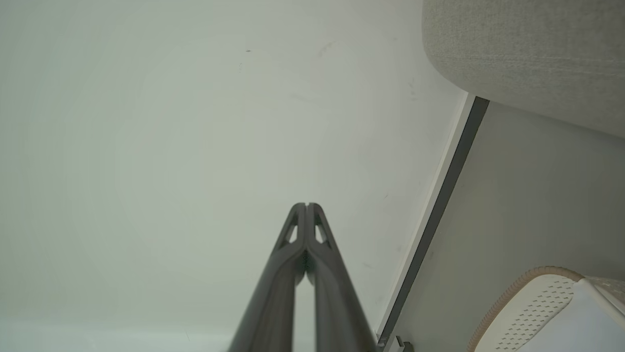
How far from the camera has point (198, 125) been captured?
23.99 inches

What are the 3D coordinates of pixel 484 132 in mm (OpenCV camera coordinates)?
(443, -114, 644)

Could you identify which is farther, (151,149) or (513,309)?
(151,149)

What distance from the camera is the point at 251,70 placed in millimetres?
567

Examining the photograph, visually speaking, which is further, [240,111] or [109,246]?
[109,246]

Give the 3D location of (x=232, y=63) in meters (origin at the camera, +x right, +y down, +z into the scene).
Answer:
(-0.176, -0.248, 0.558)

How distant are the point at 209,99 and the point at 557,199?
2.451ft

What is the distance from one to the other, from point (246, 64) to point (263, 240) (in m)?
0.499

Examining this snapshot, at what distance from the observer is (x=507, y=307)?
0.379 meters

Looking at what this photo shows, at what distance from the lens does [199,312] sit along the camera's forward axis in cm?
89.9

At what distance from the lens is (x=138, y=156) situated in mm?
627

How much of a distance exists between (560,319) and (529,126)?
37.4cm

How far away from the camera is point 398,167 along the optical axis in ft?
2.289

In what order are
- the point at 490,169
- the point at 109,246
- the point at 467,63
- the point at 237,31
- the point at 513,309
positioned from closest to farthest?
the point at 467,63
the point at 513,309
the point at 237,31
the point at 490,169
the point at 109,246

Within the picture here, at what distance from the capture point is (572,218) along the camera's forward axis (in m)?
0.419

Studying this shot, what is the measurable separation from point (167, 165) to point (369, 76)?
554 mm

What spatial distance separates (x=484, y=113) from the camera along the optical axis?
64.3cm

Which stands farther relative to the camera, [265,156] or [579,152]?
[265,156]

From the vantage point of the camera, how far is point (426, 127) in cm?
65.3

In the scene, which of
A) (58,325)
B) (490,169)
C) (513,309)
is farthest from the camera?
(58,325)

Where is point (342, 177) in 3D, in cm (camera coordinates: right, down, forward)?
(8.3, 0.5, 69.7)

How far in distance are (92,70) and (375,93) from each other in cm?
64.1

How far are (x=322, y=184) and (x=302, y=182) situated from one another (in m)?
0.055
